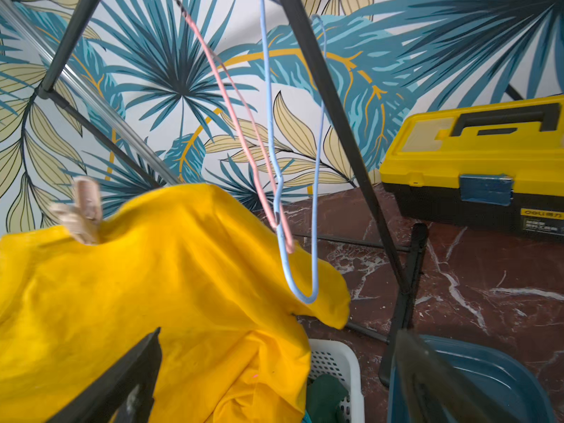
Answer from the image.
The dark green shirt at (x=326, y=393) closer than 30 inches to the fingertips?
yes
